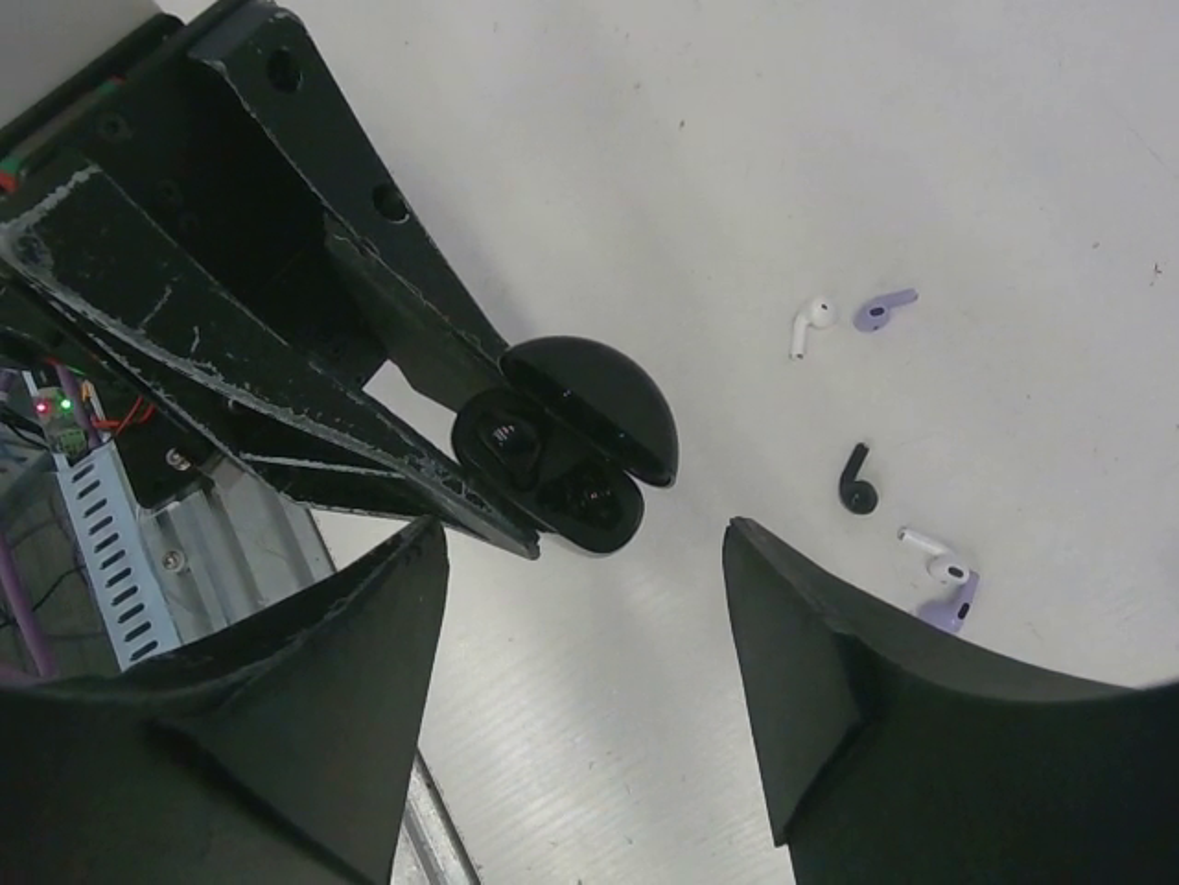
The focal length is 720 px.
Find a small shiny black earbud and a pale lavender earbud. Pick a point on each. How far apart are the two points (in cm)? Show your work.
Small shiny black earbud: at (857, 493), depth ≈ 32.3 cm
Pale lavender earbud: at (874, 314), depth ≈ 33.6 cm
Gap in the image plane ≈ 8.4 cm
Depth gap = 33.6 − 32.3 = 1.3 cm
Total distance = √(gap in the image plane² + depth gap²) = √(8.4² + 1.3²) = 8.5 cm
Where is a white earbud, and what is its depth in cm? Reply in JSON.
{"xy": [947, 570], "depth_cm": 30.6}
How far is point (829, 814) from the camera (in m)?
0.086
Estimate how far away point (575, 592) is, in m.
0.342
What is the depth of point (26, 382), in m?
0.418
